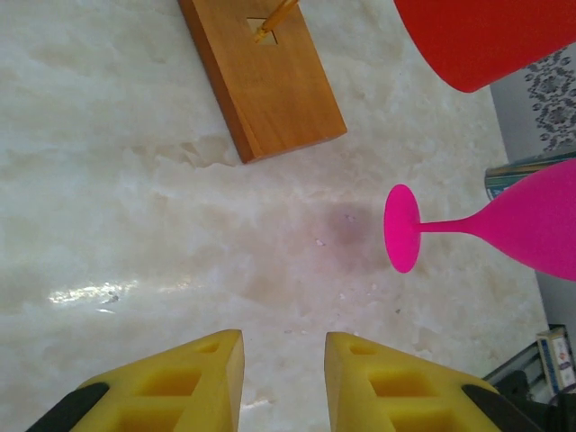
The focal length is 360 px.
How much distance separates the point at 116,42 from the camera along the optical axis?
0.252 meters

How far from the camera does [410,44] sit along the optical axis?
0.506 metres

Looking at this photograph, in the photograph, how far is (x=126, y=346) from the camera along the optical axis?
0.218 meters

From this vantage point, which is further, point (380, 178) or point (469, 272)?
point (469, 272)

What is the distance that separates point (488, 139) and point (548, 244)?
0.458m

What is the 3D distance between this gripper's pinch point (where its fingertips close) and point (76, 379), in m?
0.168

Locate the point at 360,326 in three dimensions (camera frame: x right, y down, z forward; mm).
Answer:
(75, 103, 338)

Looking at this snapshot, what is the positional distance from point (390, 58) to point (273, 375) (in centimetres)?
41.2

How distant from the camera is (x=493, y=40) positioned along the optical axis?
0.123 meters

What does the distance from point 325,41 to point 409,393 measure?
1.302 ft

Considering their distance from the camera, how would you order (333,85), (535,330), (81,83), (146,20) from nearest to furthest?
(81,83) → (146,20) → (333,85) → (535,330)

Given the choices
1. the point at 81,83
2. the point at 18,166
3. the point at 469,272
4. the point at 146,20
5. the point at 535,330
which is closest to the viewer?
the point at 18,166

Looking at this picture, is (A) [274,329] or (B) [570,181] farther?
(A) [274,329]

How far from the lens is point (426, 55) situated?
13.4 cm

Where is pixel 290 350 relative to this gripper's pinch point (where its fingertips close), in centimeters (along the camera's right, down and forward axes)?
(0.6, 7.2, 19.3)

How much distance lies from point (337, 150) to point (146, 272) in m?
0.225

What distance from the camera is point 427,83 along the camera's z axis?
0.512 m

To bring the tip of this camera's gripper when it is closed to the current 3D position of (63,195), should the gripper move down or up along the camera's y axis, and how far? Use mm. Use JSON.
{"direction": "up", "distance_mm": 48}

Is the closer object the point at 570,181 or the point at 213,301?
the point at 570,181

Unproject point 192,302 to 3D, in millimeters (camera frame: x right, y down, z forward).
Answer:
(-63, 59, 247)

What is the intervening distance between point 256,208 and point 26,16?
0.649ft

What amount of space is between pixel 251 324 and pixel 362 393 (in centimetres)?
21.9

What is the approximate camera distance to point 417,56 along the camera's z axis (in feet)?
1.673

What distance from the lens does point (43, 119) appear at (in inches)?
8.48

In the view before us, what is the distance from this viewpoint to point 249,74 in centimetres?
29.1

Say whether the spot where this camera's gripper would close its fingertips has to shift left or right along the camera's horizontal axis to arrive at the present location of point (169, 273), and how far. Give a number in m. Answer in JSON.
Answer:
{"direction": "left", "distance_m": 0.078}

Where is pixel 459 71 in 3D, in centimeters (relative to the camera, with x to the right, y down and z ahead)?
(6.9, -5.7, 13.6)
